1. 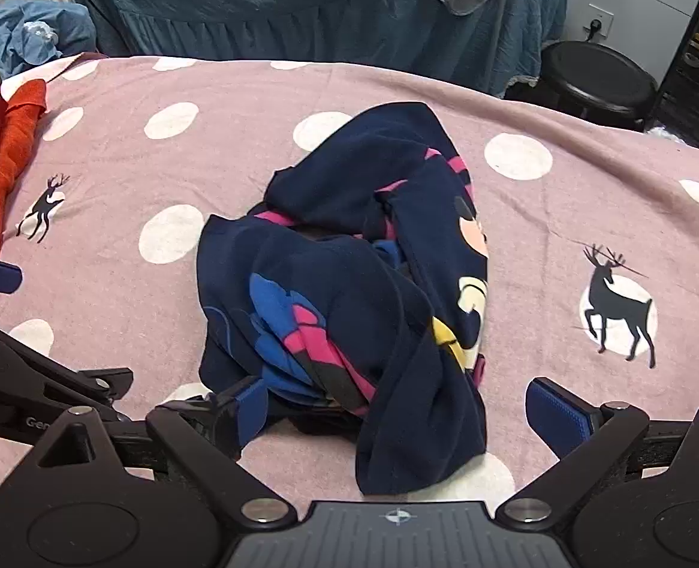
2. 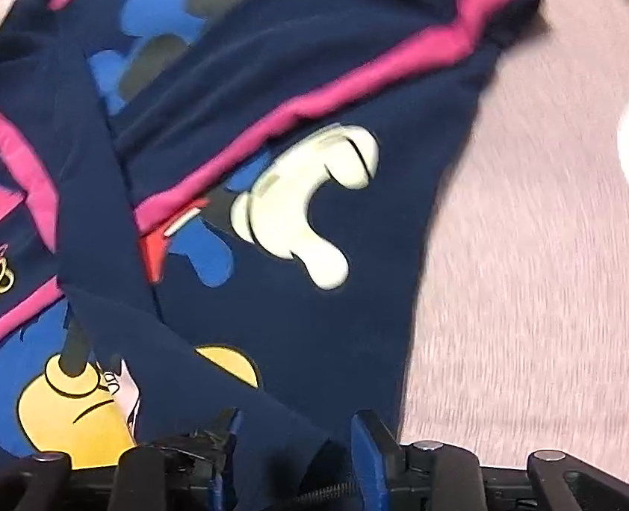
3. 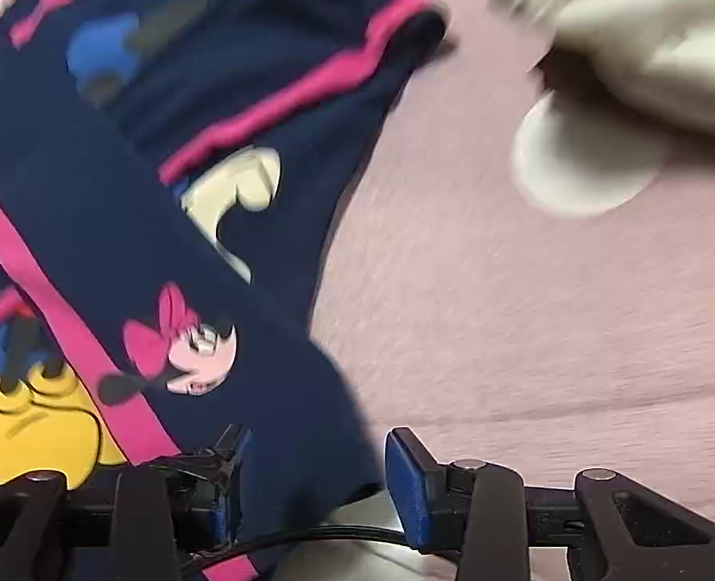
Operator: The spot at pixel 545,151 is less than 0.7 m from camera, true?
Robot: yes
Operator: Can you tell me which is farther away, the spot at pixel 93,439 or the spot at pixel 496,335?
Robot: The spot at pixel 93,439 lies farther out.
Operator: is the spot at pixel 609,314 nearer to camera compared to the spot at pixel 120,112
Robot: yes
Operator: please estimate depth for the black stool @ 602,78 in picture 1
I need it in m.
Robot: Roughly 0.896 m from the viewpoint.
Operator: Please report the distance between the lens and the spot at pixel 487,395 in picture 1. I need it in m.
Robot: Roughly 0.301 m.
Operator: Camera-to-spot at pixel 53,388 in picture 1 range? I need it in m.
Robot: Somewhere near 0.148 m.
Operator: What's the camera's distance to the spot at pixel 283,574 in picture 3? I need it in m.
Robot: 0.222 m or so.
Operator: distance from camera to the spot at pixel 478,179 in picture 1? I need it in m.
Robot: Looks like 0.414 m.
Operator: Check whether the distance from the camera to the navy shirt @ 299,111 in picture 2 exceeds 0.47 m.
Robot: no
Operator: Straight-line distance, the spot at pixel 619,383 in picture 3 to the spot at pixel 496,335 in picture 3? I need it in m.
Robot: approx 0.060 m
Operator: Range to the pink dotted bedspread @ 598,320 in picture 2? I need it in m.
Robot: I'd say 0.225 m.
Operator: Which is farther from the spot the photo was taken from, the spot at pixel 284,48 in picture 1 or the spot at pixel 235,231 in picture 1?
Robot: The spot at pixel 284,48 in picture 1 is further.
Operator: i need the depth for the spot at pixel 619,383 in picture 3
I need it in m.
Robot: Looks like 0.234 m.
